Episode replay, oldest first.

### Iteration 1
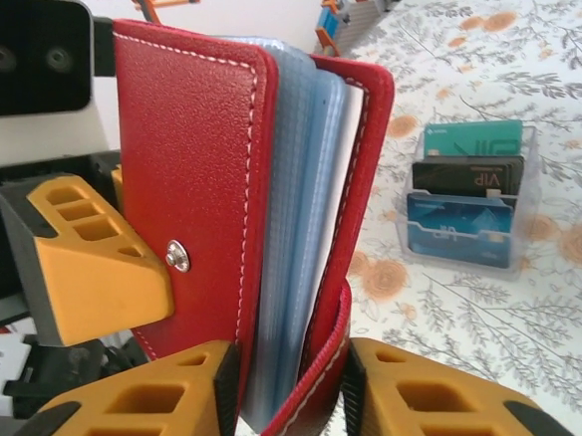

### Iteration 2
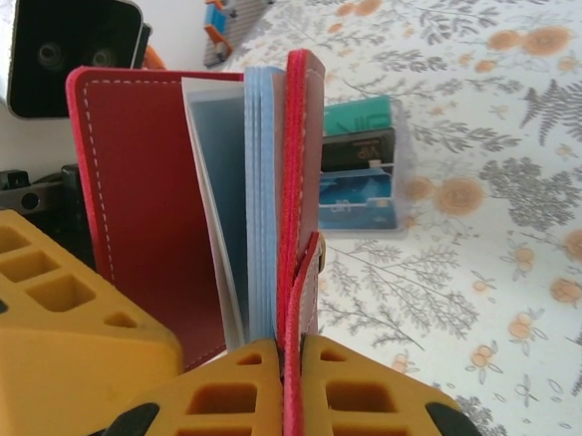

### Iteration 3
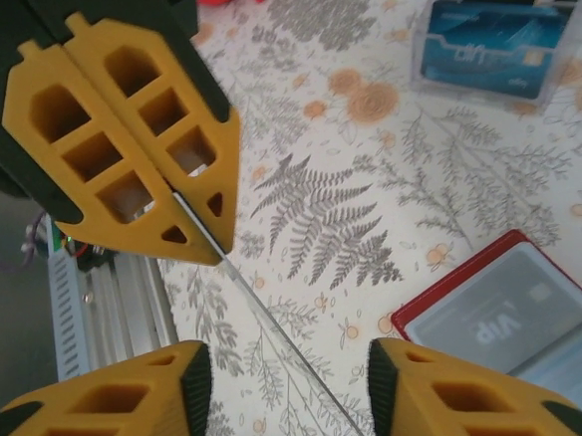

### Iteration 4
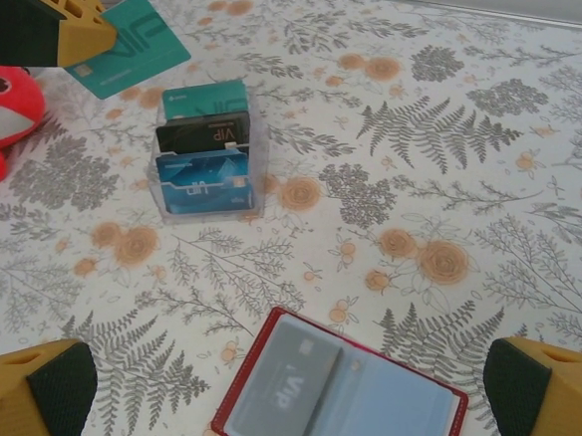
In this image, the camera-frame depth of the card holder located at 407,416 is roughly 27 cm.
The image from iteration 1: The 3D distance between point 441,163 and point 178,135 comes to 32 cm.
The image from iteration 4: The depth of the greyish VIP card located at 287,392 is 29 cm.
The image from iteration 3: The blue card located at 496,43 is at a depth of 28 cm.
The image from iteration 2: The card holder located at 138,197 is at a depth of 12 cm.
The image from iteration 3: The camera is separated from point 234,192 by 10 cm.
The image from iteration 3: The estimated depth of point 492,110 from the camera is 30 cm.
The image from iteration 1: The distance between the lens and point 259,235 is 8 cm.
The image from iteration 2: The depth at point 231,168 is 9 cm.
